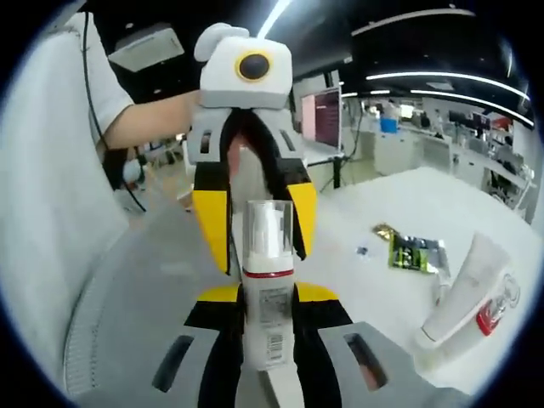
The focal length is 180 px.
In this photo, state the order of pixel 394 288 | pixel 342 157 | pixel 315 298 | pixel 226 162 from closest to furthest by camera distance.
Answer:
pixel 315 298
pixel 226 162
pixel 394 288
pixel 342 157

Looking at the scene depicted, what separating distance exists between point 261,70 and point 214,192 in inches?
3.75

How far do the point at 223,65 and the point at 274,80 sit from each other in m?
0.042

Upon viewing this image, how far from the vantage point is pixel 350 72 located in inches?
141.54

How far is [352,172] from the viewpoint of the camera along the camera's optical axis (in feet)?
9.127

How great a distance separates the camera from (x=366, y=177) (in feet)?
8.319

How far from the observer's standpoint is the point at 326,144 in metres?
0.645

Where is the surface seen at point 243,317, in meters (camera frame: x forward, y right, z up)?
(0.086, -0.014, -0.063)

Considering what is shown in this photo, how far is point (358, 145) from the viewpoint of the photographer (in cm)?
313.1

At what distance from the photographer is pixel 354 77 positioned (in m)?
3.632

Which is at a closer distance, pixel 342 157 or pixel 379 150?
pixel 342 157

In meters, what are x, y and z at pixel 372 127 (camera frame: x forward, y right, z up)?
(2.571, 1.825, 1.370)

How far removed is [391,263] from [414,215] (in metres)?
0.240

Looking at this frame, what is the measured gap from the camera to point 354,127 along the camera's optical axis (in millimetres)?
3009

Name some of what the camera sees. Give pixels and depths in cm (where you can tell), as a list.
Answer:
- clear cap [269, 229]
- red-collared bottle [493, 311]
- green foil sachet [414, 252]: 29.2 cm
- white tube [459, 297]

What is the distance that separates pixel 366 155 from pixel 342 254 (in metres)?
3.394

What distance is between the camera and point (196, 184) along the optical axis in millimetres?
101

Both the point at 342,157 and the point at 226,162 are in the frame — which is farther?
the point at 342,157
